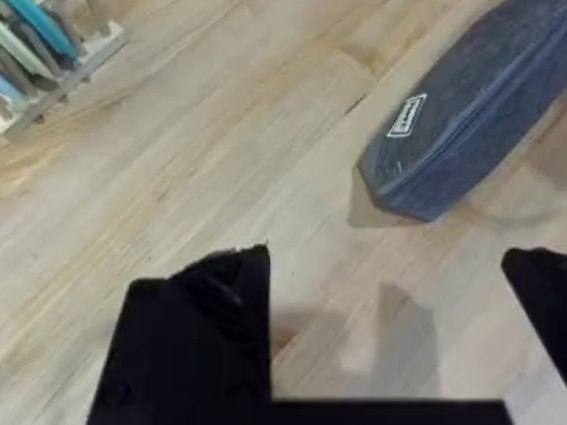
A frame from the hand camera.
Let me know the depth of pixel (110, 82). No need to be exact.
417 mm.

Is pixel (41, 97) nearer than 800 mm to the camera or not? Answer yes or no.
yes

What's the camera's distance to pixel (491, 134)? No need to be exact.
The depth is 364 mm.

How far into the scene is pixel (325, 128), counting from the camera? No need to be exact.
Estimated at 424 mm.

Pixel (450, 207) — depth? No need to be exact.
Depth: 414 mm.

